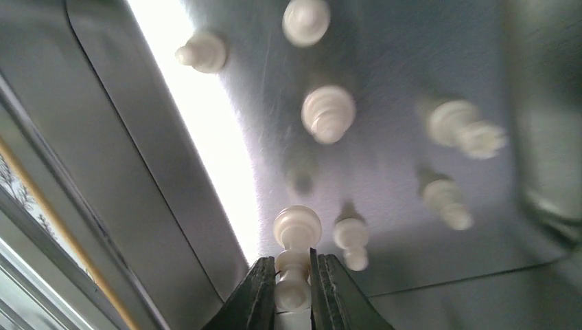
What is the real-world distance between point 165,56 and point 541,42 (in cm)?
14.0

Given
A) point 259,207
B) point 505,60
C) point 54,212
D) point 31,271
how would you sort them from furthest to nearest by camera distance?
point 31,271, point 259,207, point 505,60, point 54,212

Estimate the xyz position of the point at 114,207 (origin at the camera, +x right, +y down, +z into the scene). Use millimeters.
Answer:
(-67, 15, 111)

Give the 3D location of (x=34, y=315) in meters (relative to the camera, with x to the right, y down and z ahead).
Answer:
(-0.167, 0.095, 0.189)

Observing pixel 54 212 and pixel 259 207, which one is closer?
pixel 54 212

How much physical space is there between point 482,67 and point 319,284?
3.89 inches

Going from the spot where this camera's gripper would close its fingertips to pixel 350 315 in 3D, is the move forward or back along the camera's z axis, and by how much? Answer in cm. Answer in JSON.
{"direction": "back", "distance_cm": 3.8}

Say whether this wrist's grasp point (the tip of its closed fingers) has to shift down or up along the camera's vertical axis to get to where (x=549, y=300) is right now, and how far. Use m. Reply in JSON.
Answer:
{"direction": "down", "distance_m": 0.023}

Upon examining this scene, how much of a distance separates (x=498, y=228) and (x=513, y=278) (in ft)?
0.088

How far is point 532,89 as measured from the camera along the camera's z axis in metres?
0.111

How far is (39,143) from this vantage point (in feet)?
0.294

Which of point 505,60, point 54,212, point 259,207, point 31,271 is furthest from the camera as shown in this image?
point 31,271

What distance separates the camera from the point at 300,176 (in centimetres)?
13.2

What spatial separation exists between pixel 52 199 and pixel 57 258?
0.391 ft

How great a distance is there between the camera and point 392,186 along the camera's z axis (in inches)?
5.15

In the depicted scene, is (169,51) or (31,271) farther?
(31,271)

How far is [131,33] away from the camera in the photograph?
11.4 cm

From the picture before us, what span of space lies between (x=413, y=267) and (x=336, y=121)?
96 mm

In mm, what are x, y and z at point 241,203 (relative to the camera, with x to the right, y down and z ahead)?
(-24, 17, 140)

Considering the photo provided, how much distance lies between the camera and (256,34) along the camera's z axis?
111 millimetres

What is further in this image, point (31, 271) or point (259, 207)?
point (31, 271)

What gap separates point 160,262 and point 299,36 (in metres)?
0.108

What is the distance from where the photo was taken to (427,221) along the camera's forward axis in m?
0.136

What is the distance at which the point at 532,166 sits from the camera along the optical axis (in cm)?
12.2

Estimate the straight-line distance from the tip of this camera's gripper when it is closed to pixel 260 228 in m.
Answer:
0.053

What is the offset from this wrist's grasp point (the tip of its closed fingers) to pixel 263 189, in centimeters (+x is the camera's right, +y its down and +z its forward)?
(-1.5, -2.4, 4.1)

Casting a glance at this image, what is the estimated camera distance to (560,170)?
0.398ft
